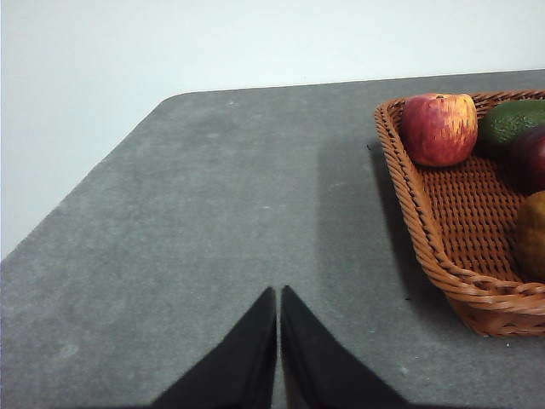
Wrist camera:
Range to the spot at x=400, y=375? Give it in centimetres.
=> It's roughly 22.2 centimetres from the lens.
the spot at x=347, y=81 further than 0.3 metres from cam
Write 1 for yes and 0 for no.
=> 1
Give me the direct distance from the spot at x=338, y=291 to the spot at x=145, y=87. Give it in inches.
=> It's about 23.9 inches.
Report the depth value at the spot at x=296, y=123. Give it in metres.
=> Around 0.560 metres.
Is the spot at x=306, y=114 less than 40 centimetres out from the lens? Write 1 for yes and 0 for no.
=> 0
